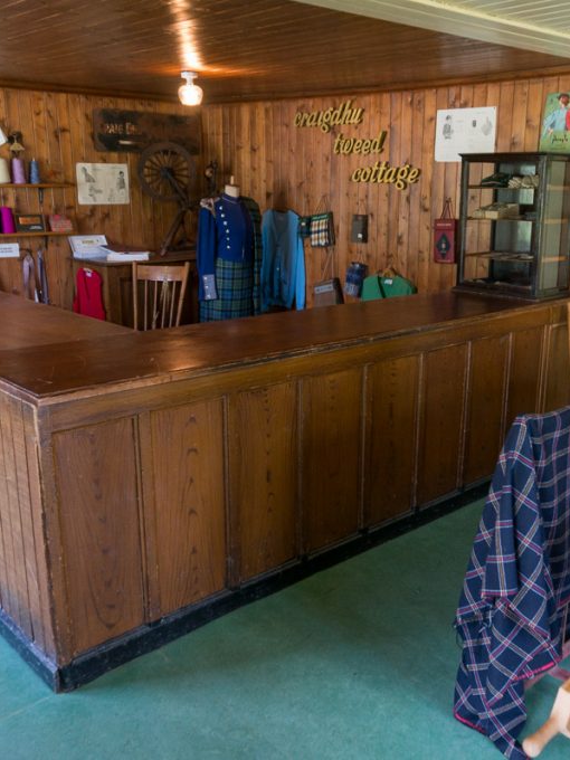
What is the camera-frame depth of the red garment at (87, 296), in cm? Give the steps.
Edges: (89, 267), (89, 316)
Real size across the line of sight ~ 37.5 cm
Apparent size = 316 - 267 = 49 px
Focal length ~ 750 px
Distance = focal length * real size / apparent size = 750 * 37.5 / 49 = 574.0 cm
